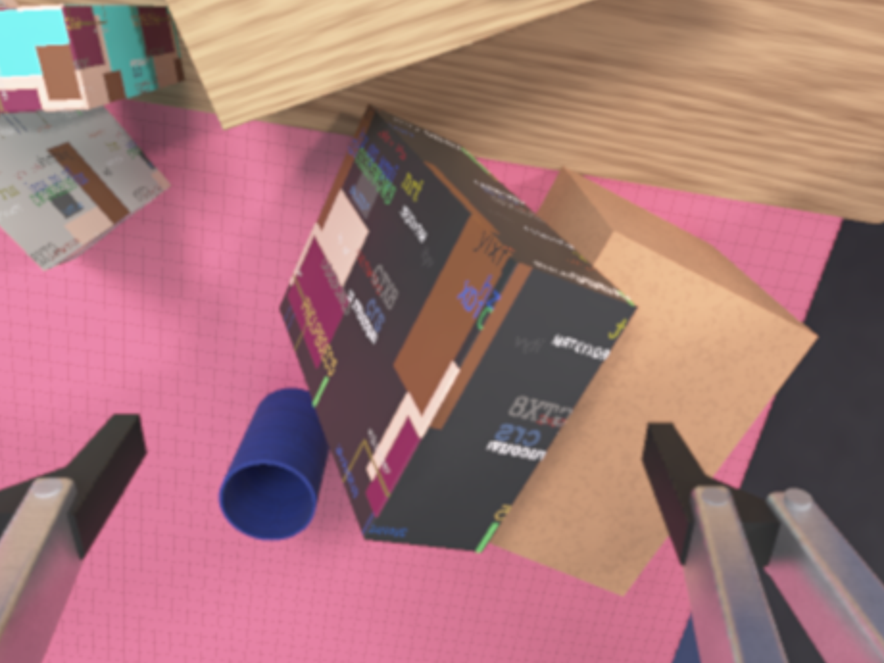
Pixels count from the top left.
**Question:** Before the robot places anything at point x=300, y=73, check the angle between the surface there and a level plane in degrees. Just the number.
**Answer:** 0

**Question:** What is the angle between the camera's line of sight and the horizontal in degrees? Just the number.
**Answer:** 68

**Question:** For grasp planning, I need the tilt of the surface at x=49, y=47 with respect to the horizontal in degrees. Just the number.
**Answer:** 0

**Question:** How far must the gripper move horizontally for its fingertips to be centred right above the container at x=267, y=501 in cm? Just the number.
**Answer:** 13.3

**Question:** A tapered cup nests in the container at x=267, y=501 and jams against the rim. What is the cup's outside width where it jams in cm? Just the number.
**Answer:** 4.0

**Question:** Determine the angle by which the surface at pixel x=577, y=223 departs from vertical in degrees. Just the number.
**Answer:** 0

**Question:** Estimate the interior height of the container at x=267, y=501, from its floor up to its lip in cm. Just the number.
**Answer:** 6.8

